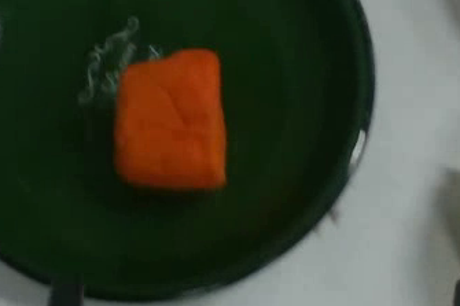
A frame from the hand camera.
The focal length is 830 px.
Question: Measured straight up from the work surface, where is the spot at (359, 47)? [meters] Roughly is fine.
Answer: 0.03

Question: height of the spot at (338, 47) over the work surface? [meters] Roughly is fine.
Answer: 0.02

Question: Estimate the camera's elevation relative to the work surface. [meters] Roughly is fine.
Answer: 0.40

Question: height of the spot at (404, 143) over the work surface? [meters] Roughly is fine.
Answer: 0.00

